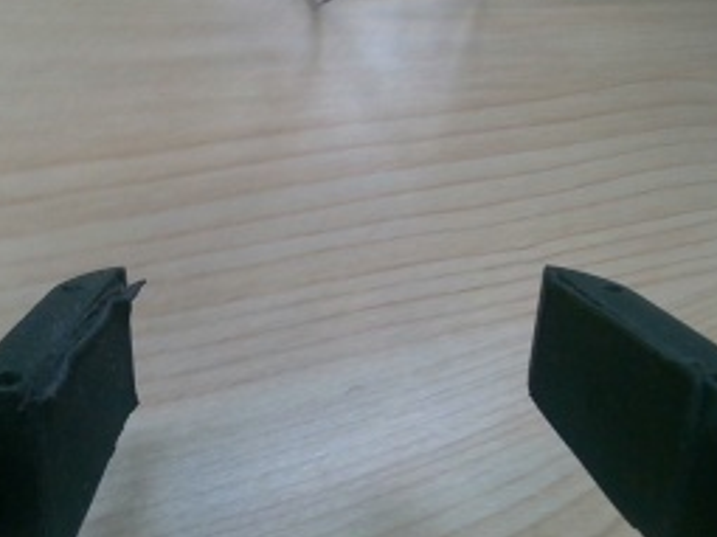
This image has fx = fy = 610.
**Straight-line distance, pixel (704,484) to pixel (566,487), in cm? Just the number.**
7.6

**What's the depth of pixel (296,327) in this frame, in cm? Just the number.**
15.0

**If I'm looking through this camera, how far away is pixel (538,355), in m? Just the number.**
0.104

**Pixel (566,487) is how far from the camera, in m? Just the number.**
0.145

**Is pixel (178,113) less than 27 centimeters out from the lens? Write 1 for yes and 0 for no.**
1

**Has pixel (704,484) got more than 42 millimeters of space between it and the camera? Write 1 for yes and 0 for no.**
1

